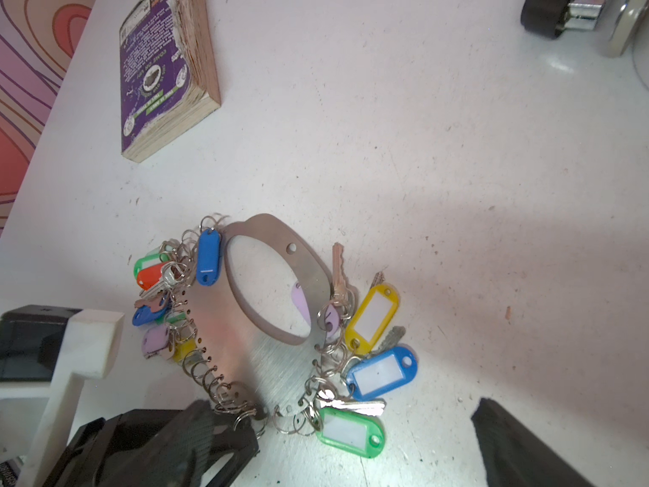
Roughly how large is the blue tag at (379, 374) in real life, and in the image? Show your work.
Actual size ≈ 4.8 cm
Edge pixels: (349, 388), (415, 359)
Size in pixels = √((415 - 349)² + (388 - 359)²) = 72 px
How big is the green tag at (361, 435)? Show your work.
Actual size ≈ 4.3 cm
Edge pixels: (322, 423), (384, 442)
Size in pixels = √((384 - 322)² + (442 - 423)²) = 65 px
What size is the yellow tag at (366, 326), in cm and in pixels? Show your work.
Actual size ≈ 5.0 cm
Edge pixels: (352, 350), (391, 286)
Size in pixels = √((391 - 352)² + (350 - 286)²) = 75 px
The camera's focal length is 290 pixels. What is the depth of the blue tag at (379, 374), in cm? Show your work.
Distance = focal length · actual size / size in pixels = 290 · 4.8 / 72 = 19.3 cm
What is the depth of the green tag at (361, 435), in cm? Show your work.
Distance = focal length · actual size / size in pixels = 290 · 4.3 / 65 = 19.2 cm
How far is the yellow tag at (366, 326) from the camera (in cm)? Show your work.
Distance = focal length · actual size / size in pixels = 290 · 5.0 / 75 = 19.3 cm
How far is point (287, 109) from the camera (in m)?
0.267
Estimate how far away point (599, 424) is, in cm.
14.3
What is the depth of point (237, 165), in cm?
27.6
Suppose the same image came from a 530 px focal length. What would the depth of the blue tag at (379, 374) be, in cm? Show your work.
Distance = focal length · actual size / size in pixels = 530 · 4.8 / 72 = 35.3 cm
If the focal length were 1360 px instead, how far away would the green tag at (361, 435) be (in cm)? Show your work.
Distance = focal length · actual size / size in pixels = 1360 · 4.3 / 65 = 90.0 cm
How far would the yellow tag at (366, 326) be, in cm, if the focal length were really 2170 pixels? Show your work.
Distance = focal length · actual size / size in pixels = 2170 · 5.0 / 75 = 144.7 cm
